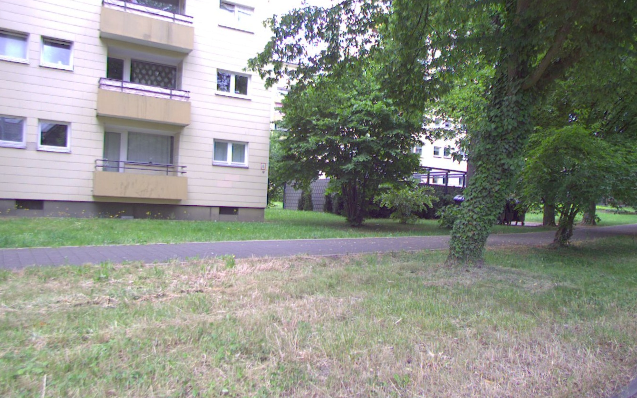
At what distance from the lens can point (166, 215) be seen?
17468 millimetres

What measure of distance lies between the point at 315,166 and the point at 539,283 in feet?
37.9

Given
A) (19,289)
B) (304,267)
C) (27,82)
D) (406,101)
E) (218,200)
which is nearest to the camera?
(19,289)

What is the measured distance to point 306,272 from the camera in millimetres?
7199

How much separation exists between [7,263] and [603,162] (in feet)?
36.1

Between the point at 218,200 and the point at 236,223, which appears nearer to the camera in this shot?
the point at 236,223

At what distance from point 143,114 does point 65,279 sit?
37.6 feet

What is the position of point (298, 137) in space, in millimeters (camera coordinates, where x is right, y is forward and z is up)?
(-811, 18806, 2372)

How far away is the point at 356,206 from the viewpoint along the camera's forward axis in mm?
18865

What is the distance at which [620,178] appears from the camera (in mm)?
9282

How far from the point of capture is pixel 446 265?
7904 mm

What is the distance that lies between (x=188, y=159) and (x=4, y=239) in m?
9.02

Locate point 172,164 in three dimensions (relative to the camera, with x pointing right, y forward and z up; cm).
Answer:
(-569, 1839, 130)

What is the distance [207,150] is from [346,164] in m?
5.76

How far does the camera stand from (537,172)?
10233 mm

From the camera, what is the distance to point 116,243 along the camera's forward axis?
9.79m

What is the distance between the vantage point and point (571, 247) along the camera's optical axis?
12.9 m

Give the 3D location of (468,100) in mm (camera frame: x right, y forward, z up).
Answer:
(3896, 12277, 2466)

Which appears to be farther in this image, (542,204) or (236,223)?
(236,223)

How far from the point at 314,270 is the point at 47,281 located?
12.4 feet

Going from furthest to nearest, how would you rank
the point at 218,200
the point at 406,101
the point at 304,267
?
the point at 218,200 > the point at 406,101 > the point at 304,267

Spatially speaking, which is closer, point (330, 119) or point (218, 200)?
point (330, 119)

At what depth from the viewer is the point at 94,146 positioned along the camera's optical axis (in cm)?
1625
